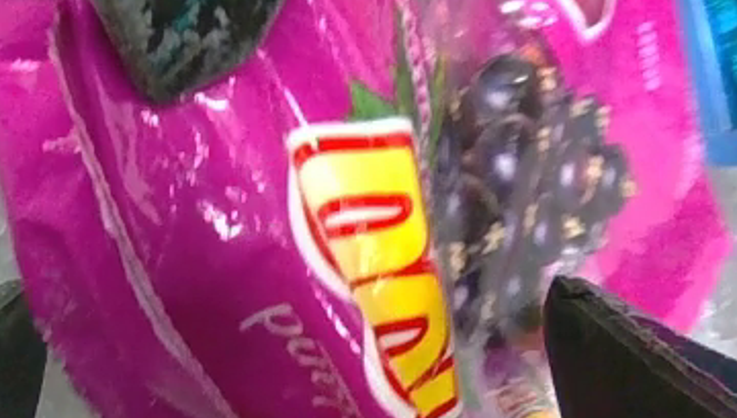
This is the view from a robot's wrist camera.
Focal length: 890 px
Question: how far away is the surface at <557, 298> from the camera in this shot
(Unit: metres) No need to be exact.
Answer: ~0.15 m

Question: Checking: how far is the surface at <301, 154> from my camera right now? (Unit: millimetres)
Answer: ~94 mm

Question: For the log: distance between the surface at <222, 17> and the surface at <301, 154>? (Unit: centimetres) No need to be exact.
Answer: ~2 cm

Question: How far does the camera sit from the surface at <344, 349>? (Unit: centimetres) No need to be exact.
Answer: ~10 cm

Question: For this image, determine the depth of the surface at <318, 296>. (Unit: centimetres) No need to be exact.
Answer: ~10 cm

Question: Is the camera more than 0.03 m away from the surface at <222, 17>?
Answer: yes

